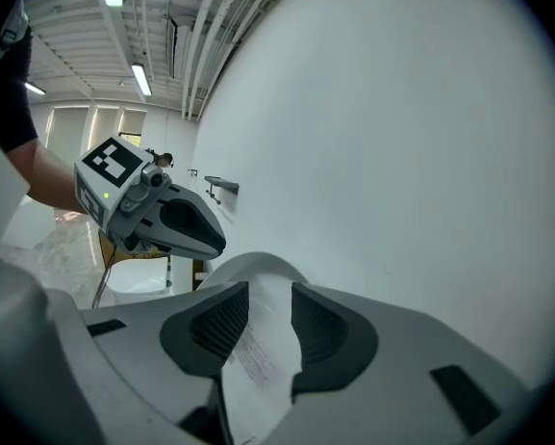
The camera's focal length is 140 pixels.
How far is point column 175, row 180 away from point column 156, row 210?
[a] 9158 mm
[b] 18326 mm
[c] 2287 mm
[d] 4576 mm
d
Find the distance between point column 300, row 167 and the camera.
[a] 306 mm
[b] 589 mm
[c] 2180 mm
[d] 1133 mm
a
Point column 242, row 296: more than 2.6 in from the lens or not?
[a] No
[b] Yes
b
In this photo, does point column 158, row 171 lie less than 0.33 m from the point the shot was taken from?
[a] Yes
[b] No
a
